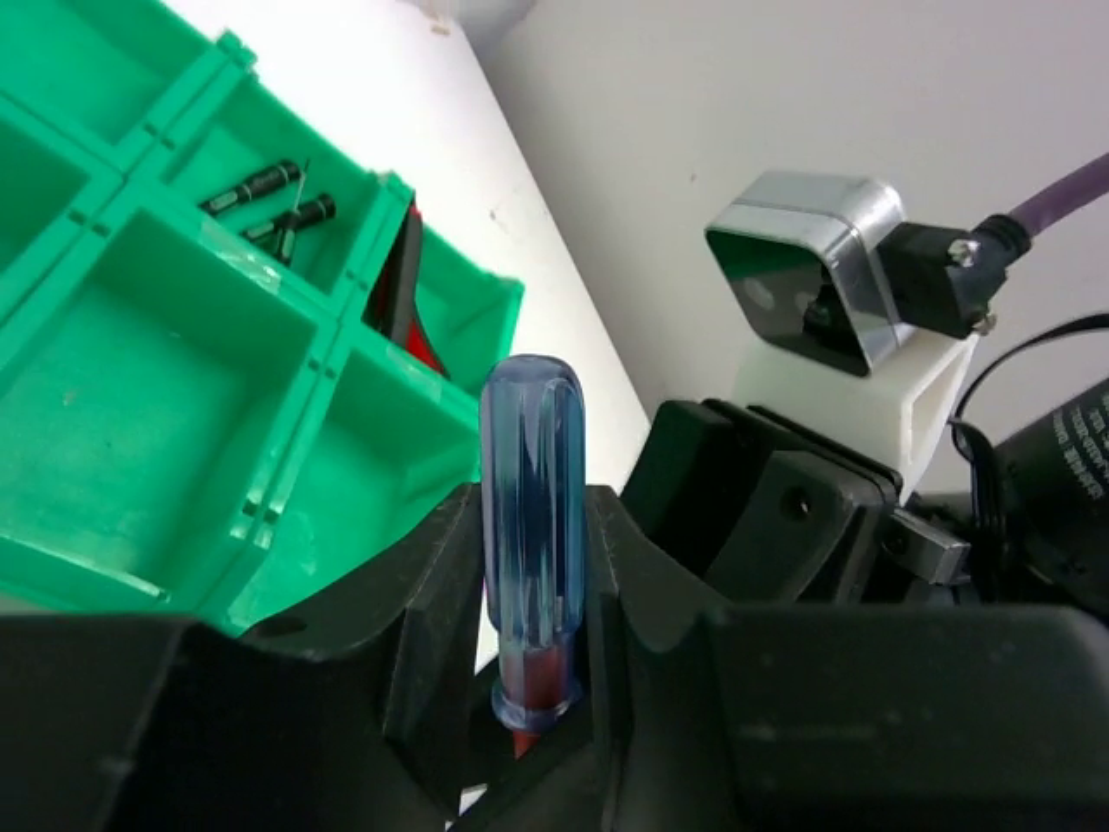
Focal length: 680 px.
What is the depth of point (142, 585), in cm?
29.0
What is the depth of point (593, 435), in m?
0.666
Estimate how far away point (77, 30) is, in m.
0.406
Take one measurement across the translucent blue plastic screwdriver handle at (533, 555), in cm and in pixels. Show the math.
Real span: about 7.9 cm
Edges: (531, 356), (535, 733)
Span in the image = sqrt((535 - 531)^2 + (733 - 356)^2) = 377 px
